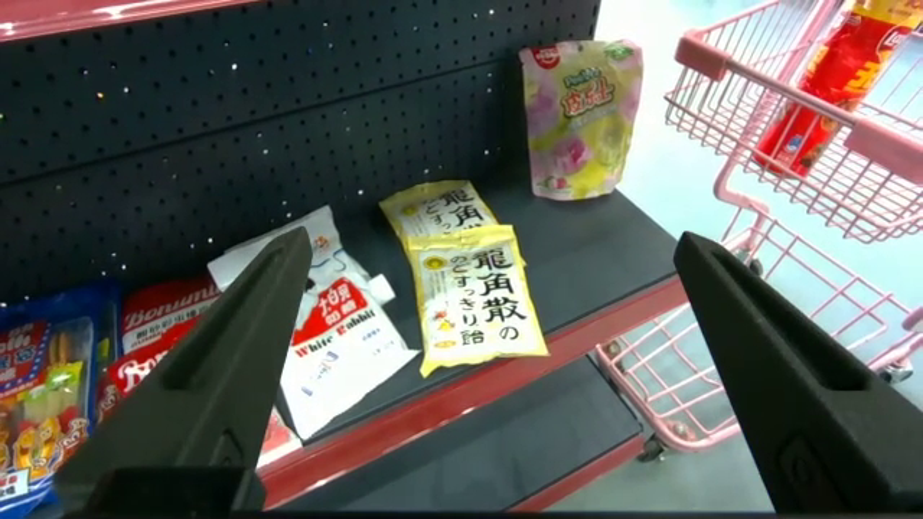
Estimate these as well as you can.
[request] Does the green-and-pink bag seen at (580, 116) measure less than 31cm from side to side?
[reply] yes
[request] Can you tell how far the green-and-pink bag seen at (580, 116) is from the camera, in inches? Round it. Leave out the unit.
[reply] 24
